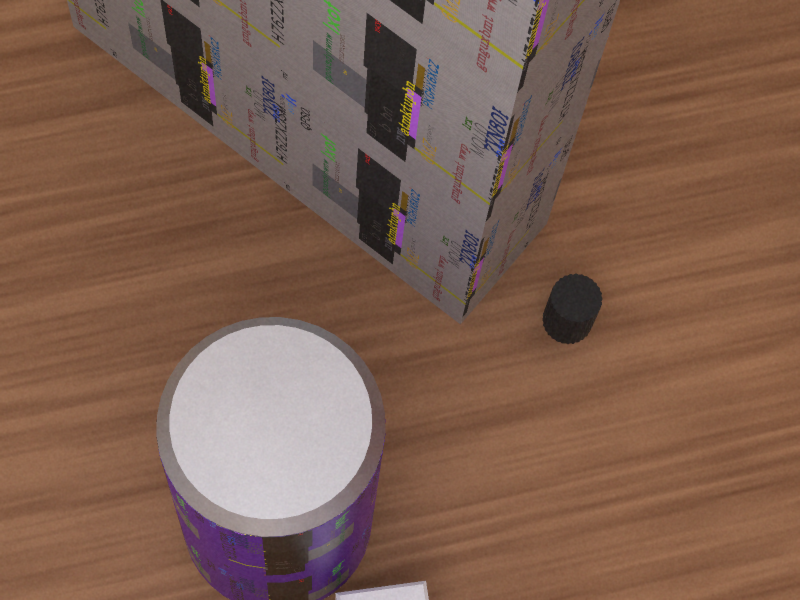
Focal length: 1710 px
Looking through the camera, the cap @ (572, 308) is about 61 cm away.
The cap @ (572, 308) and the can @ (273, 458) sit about 17 cm from each other.
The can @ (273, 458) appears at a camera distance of 48 cm.
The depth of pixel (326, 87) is 55 cm.
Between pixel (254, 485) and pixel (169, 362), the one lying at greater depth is pixel (169, 362).
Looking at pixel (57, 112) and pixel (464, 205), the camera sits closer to pixel (464, 205).
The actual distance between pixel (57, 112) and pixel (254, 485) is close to 23 cm.
